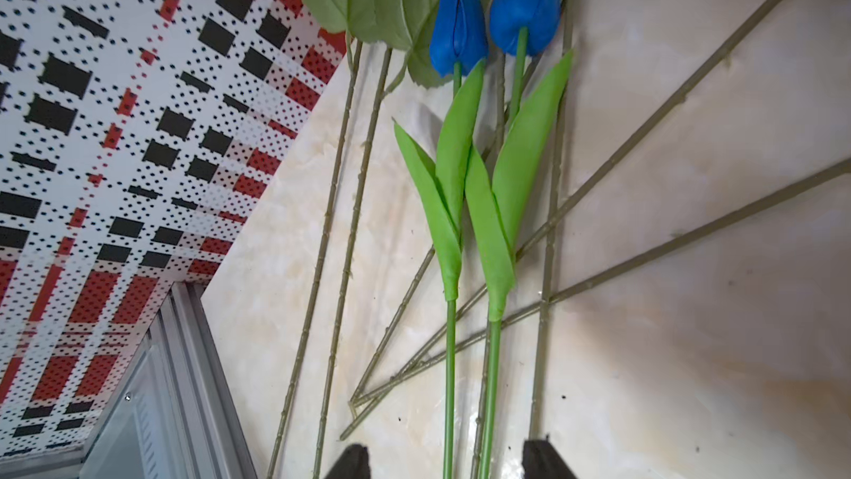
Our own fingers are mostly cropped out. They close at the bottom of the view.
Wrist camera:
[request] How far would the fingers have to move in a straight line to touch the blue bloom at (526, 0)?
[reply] 18.2 cm
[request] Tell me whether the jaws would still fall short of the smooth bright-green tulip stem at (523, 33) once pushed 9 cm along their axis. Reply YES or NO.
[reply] YES
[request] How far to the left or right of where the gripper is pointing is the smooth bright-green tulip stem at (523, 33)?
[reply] right: 3.6 cm
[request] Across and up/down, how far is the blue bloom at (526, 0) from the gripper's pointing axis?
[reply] right: 3.6 cm, up: 11.7 cm
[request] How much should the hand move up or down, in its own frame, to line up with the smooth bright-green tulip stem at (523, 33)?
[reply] up: 10.5 cm
